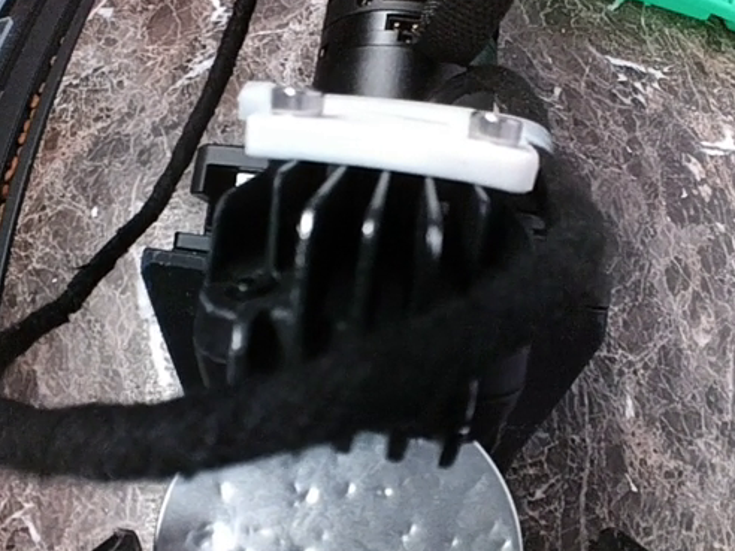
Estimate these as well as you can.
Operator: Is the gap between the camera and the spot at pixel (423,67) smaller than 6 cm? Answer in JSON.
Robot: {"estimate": false}
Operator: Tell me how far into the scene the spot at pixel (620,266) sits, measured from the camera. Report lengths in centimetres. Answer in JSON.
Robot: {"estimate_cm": 20.0}
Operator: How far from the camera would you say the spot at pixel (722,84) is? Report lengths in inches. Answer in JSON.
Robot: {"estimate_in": 10.1}
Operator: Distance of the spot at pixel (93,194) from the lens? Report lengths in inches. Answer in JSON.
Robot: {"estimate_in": 7.9}
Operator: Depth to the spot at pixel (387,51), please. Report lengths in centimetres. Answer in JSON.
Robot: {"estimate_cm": 12.7}
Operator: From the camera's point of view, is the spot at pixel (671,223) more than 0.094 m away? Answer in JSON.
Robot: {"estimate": true}
